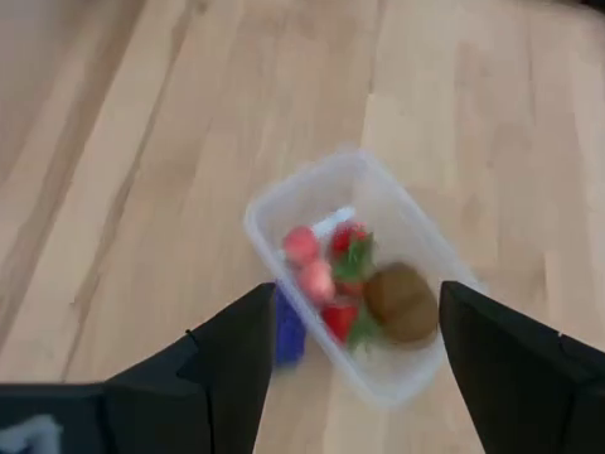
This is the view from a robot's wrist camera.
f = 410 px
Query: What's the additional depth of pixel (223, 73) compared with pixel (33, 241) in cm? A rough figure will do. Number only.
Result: 8
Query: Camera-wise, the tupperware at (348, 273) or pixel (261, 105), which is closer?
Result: tupperware at (348, 273)
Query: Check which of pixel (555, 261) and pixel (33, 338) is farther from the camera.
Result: pixel (555, 261)
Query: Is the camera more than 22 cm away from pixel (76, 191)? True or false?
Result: True
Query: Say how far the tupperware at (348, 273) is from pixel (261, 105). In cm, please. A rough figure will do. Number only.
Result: 18
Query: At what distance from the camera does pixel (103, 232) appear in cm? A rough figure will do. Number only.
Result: 33
